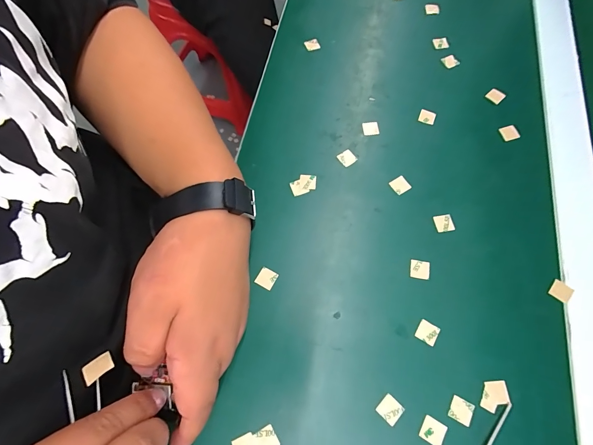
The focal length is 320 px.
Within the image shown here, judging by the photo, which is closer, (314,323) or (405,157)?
(314,323)

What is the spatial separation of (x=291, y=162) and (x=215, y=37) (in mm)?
607

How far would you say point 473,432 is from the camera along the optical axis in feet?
0.74

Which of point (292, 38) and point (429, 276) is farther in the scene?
point (292, 38)

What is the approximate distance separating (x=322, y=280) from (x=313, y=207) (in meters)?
0.07

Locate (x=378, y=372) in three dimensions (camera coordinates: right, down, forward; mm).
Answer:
(63, 114, 242)

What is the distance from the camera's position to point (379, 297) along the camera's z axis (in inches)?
10.32

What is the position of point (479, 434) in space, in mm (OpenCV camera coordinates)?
(130, 150, 225)

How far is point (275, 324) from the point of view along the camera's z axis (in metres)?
0.26

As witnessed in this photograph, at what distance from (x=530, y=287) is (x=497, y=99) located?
0.646ft

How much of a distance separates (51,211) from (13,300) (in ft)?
0.18

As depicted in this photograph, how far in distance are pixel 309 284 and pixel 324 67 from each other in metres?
0.25

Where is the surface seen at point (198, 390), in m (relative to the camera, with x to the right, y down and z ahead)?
(-0.058, 0.099, 0.188)

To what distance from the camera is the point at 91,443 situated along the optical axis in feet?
0.49

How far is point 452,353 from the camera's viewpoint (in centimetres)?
24.6

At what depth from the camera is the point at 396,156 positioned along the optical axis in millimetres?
311

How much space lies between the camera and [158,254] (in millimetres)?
185

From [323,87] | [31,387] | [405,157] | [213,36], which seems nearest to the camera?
[31,387]

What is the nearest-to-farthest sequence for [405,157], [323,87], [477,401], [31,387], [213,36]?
[31,387] < [477,401] < [405,157] < [323,87] < [213,36]

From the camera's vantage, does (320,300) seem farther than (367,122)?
No

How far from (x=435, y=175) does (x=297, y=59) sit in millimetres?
205

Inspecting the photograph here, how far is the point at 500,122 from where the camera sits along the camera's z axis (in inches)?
12.67

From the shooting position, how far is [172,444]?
0.20 m
